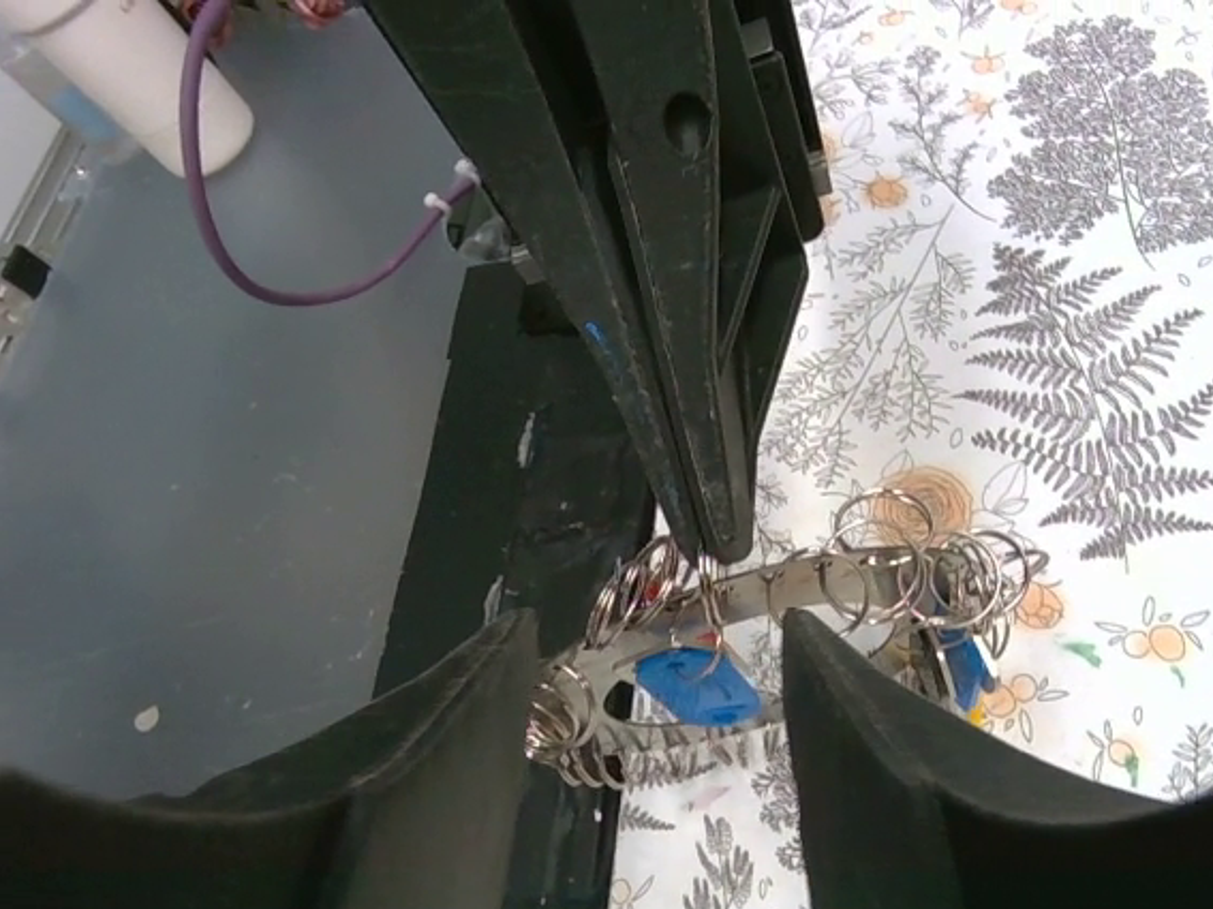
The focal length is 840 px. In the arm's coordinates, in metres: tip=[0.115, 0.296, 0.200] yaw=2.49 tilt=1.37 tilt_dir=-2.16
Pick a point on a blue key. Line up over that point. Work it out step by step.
Blue key: pixel (709, 700)
Where the gripper would land: (722, 704)
Offset right in the image ≈ -0.003 m
Offset up in the image ≈ 0.002 m
Image right, in the arm's axes = (cos(yaw), sin(yaw)) = (cos(2.49), sin(2.49)) = (-0.795, 0.606)
Image up, in the arm's axes = (-sin(yaw), cos(yaw)) = (-0.606, -0.795)
Move = offset right × image right + offset up × image up = -0.003 × (-0.795, 0.606) + 0.002 × (-0.606, -0.795) = (0.001, -0.003) m
New position = tip + move = (0.115, 0.296) + (0.001, -0.003) = (0.116, 0.293) m
Distance to move = √(0.001² + (-0.003)²) = 0.003 m
Already lined up (within 0.02 m)? 0.003 < 0.02, so yes
